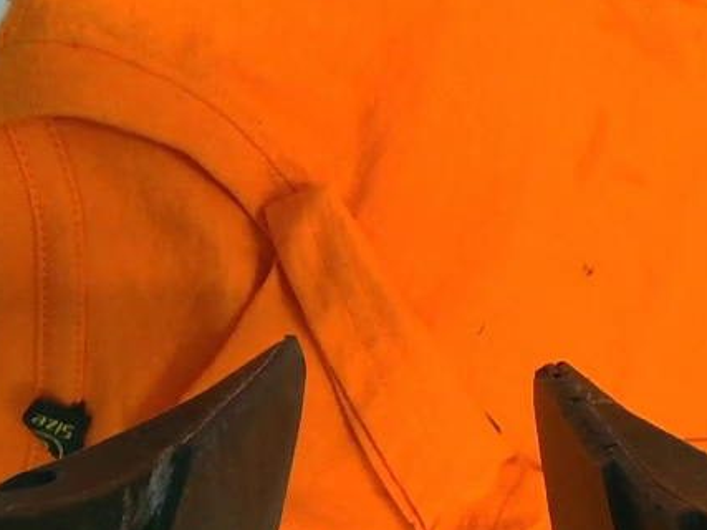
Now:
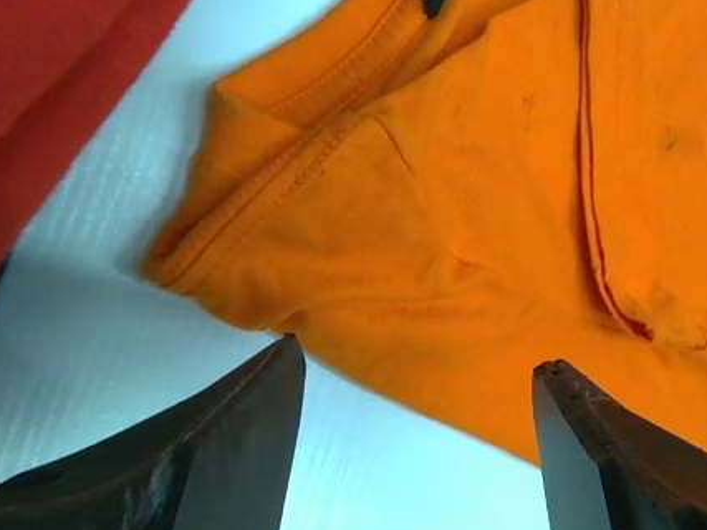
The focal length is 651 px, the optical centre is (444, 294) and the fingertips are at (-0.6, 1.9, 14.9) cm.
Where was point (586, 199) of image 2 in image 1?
[380, 470]
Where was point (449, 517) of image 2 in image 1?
out of view
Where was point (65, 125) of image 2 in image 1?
out of view
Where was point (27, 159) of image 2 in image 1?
out of view
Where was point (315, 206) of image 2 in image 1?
out of view
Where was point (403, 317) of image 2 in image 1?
out of view
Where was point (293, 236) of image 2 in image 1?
out of view
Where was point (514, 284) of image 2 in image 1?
out of view
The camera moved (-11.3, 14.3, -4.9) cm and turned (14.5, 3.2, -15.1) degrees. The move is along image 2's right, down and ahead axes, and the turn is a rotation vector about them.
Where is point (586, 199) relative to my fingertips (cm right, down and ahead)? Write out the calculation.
Same point in image 1: (380, 470)
Lens distortion: small
Corrected for the turn = (380, 470) rotated by (-14.5, -3.2, 15.1) degrees = (262, 633)
Disparity in y = 633 - 199 = 434 px
Pixels from centre = 633 - 294 = 339 px
Depth = (focal length * move down - pixels from centre * move ahead) / disparity = (651 * 14.3 - 339 * (-4.9)) / 434 = (9309.3 - (-1661.1)) / 434 = 10970.4 / 434 = 25.3 cm
Right of the camera = (x - centre x) * depth / focal length = (586 - 444) * 25.3 / 651 = 5.5 cm
Down from the camera = (y - centre y) * depth / focal length = (199 - 294) * 25.3 / 651 = -3.7 cm
From the fingertips = (right, down, depth) - fingertips = (5.5, -3.7, 25.3) - (-0.6, 1.9, 14.9) = (6.1, -5.6, 10.4) cm
Is that point where the fingertips would close? no
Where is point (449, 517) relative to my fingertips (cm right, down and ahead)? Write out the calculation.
Same point in image 1: out of view, so can't triangulate
Depth ≈ 24.1 cm
Right of the camera = (x - centre x) * depth / focal length = (449 - 444) * 24.1 / 651 = 0.2 cm
Down from the camera = (y - centre y) * depth / focal length = (517 - 294) * 24.1 / 651 = 8.3 cm
From the fingertips = (right, down, depth) - fingertips = (0.2, 8.3, 24.1) - (-0.6, 1.9, 14.9) = (0.8, 6.4, 9.2) cm
Is that point where the fingertips would close? no
